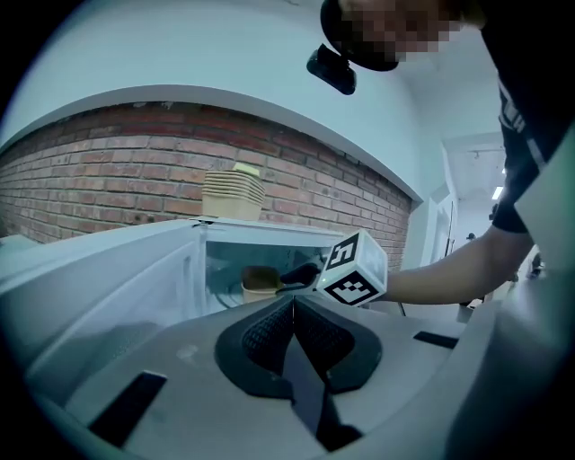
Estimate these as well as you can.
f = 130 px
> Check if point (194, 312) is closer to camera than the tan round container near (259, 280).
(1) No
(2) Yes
(2) Yes
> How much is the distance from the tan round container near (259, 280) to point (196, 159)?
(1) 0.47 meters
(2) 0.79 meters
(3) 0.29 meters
(1) 0.47 meters
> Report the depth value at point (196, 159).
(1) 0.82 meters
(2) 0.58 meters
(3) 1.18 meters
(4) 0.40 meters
(4) 0.40 meters
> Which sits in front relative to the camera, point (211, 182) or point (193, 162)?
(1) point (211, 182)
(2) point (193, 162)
(1) point (211, 182)
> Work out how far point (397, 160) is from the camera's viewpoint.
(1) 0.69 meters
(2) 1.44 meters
(1) 0.69 meters
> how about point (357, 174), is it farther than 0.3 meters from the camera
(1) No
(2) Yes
(2) Yes
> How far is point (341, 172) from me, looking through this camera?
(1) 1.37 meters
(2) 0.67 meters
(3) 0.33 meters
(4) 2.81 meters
(2) 0.67 meters
